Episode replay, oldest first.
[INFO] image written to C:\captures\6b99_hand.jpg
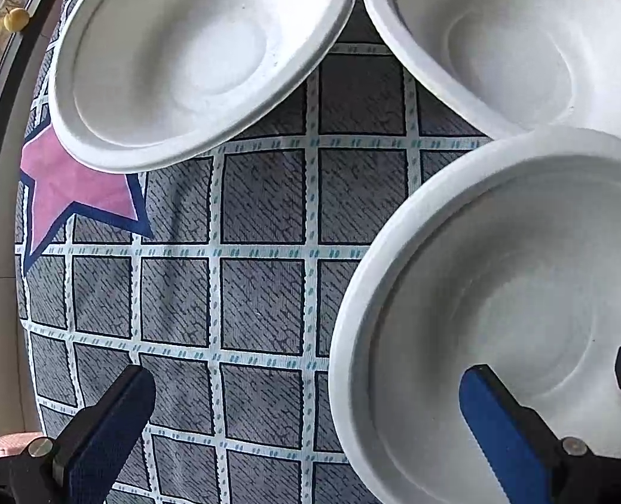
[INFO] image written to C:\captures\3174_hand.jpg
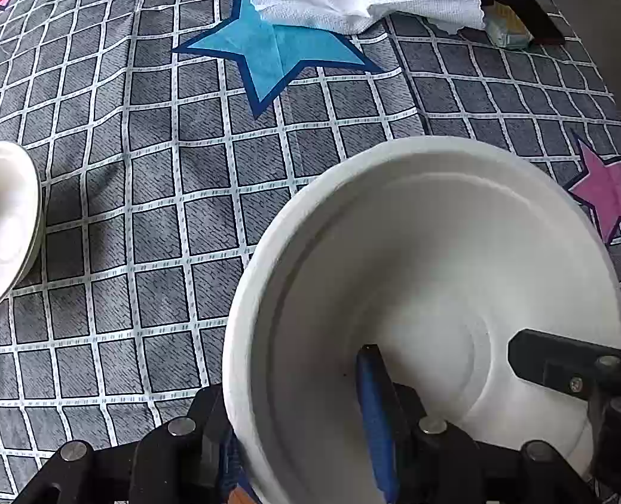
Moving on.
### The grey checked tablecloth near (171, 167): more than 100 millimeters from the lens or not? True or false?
true

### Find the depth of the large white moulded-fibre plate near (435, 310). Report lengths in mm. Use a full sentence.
The camera sees the large white moulded-fibre plate near (435, 310) at a depth of 127 millimeters.

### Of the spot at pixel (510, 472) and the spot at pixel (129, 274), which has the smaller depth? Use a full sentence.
Of the spot at pixel (510, 472) and the spot at pixel (129, 274), nearest the camera position is the spot at pixel (510, 472).

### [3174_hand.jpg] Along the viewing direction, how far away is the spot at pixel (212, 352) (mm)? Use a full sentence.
The camera sees the spot at pixel (212, 352) at a depth of 216 millimeters.

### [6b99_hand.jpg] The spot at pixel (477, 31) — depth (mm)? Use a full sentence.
The range from the camera to the spot at pixel (477, 31) is 132 millimeters.

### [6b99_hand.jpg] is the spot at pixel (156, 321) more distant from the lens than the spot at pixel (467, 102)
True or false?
true

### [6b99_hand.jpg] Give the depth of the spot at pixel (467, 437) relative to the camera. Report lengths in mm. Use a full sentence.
From where the picture was taken, the spot at pixel (467, 437) is about 120 millimeters away.

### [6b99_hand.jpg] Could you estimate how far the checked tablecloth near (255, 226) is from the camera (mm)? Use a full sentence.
Relative to the camera, the checked tablecloth near (255, 226) sits at a depth of 147 millimeters.

